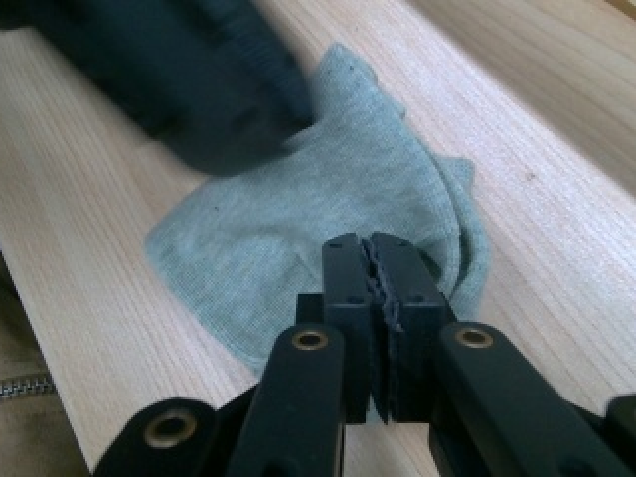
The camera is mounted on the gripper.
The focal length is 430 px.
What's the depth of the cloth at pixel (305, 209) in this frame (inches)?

The depth is 4.9in.

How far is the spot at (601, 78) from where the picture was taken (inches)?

Roughly 5.1in.

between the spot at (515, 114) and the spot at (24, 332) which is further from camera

I think the spot at (24, 332).

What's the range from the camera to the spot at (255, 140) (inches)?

Roughly 2.9in.

